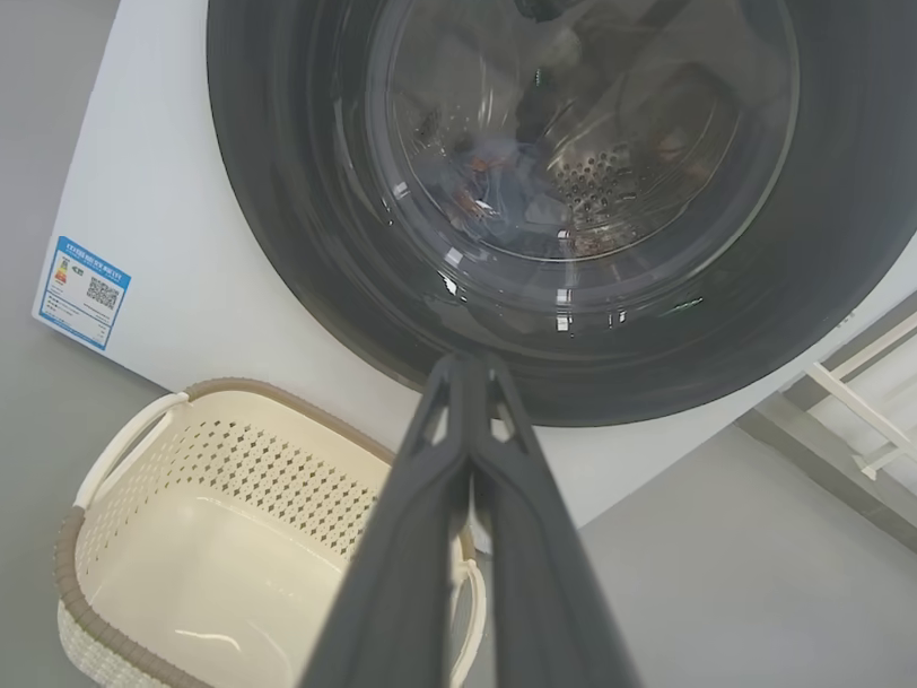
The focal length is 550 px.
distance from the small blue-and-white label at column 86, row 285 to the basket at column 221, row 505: 9.3 inches
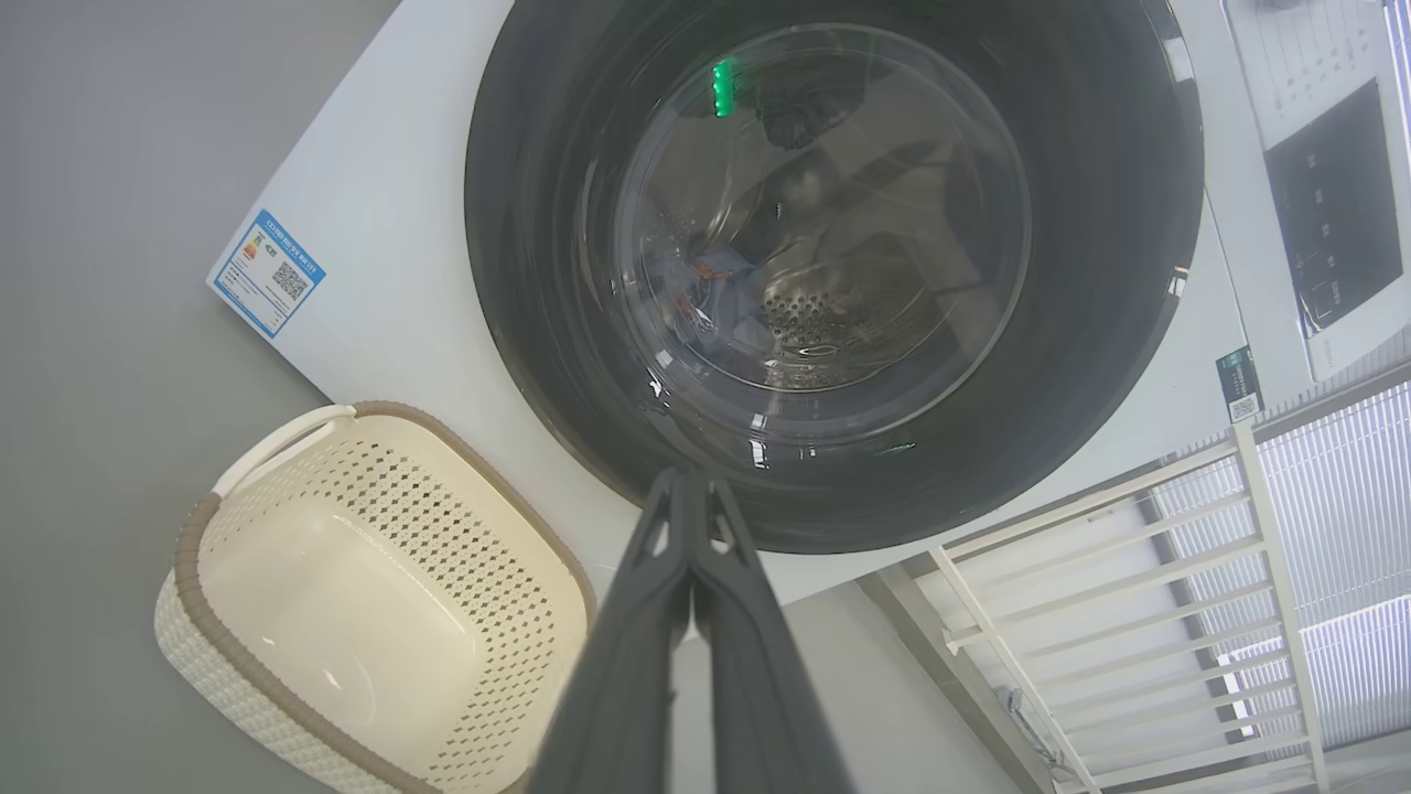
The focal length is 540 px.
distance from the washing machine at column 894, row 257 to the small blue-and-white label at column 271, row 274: 20.5 inches
